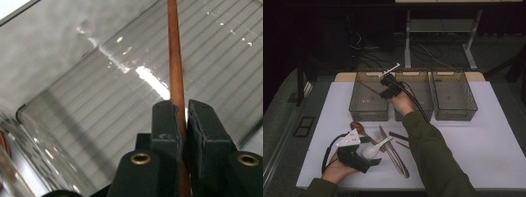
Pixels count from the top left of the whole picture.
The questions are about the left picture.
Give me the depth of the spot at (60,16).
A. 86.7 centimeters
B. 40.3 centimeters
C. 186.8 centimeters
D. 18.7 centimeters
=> D
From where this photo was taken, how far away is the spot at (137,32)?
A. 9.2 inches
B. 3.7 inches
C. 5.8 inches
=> A
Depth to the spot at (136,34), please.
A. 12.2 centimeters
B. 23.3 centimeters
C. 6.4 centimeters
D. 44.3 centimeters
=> B
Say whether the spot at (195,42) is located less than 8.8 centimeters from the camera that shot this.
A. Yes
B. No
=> B
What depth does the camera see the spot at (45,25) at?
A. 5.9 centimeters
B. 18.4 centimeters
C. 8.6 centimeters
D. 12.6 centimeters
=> B
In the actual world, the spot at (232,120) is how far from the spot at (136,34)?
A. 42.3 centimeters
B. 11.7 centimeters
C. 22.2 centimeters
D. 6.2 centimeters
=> B
